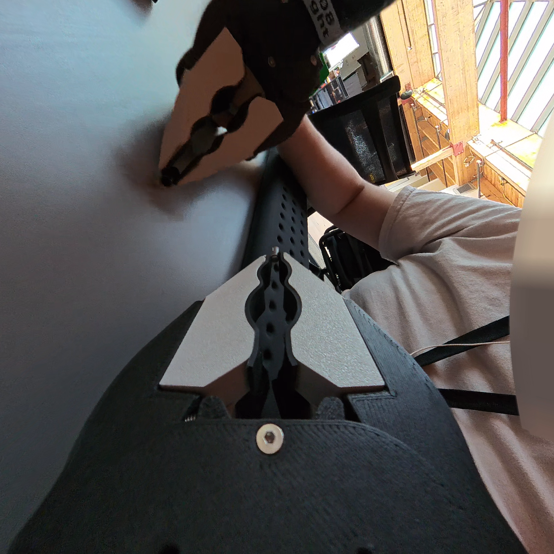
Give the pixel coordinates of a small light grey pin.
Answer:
[274, 250]

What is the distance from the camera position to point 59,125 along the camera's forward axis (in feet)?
0.396

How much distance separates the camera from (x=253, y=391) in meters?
0.142

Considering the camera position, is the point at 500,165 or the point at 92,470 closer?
the point at 92,470

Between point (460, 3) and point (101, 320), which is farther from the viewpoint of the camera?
point (460, 3)

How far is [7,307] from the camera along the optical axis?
8.4 cm

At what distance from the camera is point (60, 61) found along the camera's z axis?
132 mm

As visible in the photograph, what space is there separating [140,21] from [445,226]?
41.6 cm

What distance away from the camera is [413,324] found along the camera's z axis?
0.875ft

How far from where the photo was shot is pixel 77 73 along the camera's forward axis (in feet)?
0.457

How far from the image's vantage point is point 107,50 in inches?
6.49

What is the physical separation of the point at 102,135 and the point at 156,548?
18.5 cm

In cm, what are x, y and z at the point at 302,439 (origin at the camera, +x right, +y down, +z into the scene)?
(0.5, 3.5, 5.0)

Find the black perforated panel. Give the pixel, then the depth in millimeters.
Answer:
(284, 215), 286 millimeters

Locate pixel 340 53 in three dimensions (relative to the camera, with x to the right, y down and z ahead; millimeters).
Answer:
(1176, -4136, 4296)

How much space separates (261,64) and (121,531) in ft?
0.788

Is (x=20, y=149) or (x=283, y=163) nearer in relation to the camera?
(x=20, y=149)

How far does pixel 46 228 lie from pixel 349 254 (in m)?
1.640

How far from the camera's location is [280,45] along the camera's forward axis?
17.2cm
